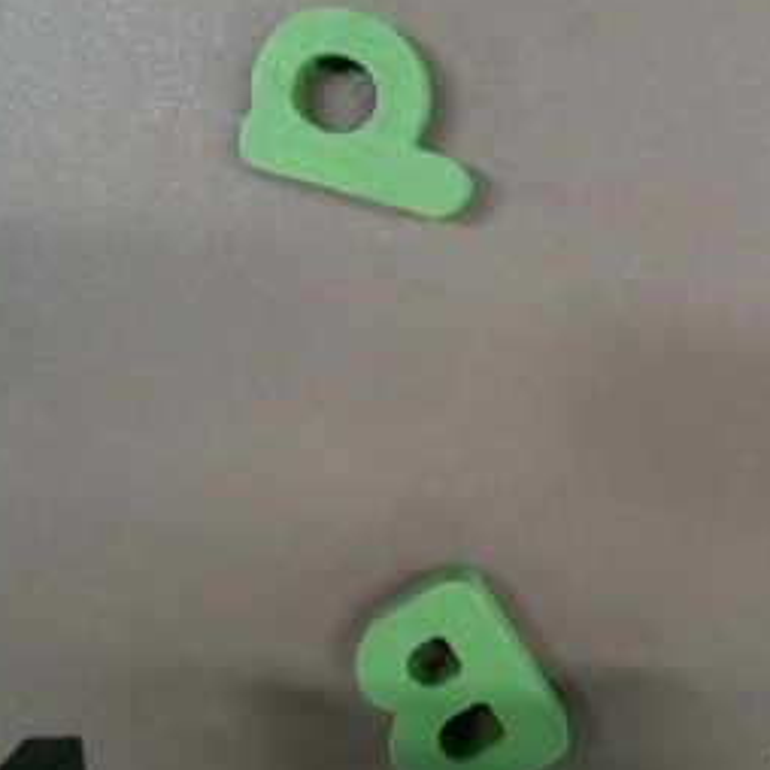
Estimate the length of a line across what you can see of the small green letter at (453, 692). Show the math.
True span ≈ 2.2 cm
Edges: (393, 730), (521, 650)
Span in the image = sqrt((521 - 393)^2 + (730 - 650)^2) = 151 px
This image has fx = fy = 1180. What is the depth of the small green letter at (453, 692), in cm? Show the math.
Distance from the camera = focal length * true span / span in the image = 1180 * 2.2 / 151 = 17.2 cm
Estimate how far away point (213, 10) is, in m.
0.167
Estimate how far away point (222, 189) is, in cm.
17.0
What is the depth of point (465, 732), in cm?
17.5
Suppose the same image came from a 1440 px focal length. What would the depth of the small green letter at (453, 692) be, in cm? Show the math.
Distance from the camera = focal length * true span / span in the image = 1440 * 2.2 / 151 = 21.0 cm
